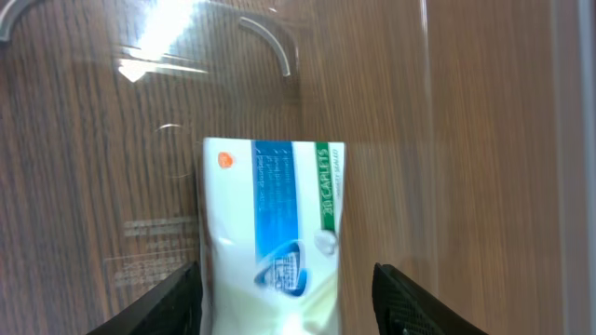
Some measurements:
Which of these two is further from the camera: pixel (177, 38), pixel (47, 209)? pixel (177, 38)
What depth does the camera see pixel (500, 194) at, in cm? approximately 22.7 centimeters
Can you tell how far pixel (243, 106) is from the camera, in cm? approximately 13.2 centimeters
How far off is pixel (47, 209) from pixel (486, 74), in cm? approximately 26.7 centimeters
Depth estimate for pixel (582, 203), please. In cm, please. approximately 27.8 centimeters
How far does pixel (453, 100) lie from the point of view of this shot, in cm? approximately 20.2 centimeters
